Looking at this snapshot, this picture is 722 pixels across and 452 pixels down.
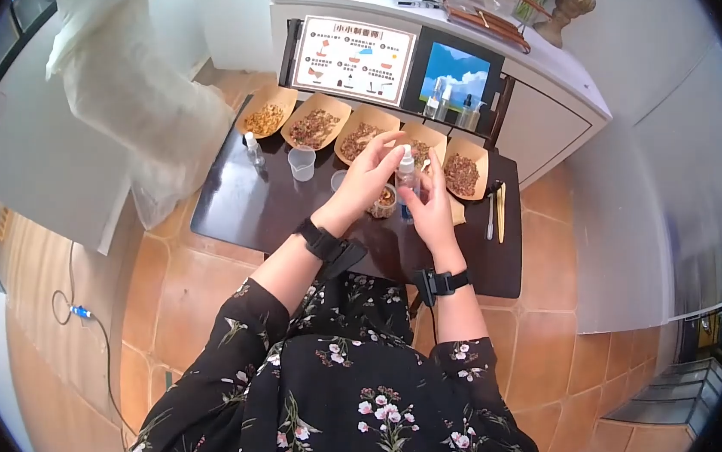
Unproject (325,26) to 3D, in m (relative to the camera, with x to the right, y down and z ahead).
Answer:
(-0.091, -0.530, 0.554)

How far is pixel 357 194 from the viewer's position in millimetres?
334

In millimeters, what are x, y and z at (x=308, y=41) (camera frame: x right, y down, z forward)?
(-138, -495, 576)

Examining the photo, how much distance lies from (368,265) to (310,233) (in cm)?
35.2

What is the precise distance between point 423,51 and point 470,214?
44.6cm

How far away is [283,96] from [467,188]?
52.7 centimetres

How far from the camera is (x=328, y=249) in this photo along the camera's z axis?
13.84 inches

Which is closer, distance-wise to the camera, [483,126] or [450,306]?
[450,306]

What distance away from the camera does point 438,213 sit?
37.4 centimetres

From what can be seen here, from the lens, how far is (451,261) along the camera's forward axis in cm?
36.8

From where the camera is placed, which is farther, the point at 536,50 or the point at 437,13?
the point at 536,50

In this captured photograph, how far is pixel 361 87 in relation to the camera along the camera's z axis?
2.104ft

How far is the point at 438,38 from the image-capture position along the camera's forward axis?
0.548 m

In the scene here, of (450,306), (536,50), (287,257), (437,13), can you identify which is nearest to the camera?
(287,257)

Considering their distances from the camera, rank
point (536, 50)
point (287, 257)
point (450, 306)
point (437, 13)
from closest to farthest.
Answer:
point (287, 257) < point (450, 306) < point (437, 13) < point (536, 50)

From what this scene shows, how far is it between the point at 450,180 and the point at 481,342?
37.8cm

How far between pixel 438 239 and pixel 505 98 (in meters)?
0.559

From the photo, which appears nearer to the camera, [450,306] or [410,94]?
[450,306]

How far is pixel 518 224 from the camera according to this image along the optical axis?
611mm

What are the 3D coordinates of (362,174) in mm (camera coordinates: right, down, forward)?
(2, -66, 335)

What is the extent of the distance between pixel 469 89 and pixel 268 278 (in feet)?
2.230

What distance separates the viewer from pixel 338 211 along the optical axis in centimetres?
33.6

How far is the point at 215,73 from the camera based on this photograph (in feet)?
4.885
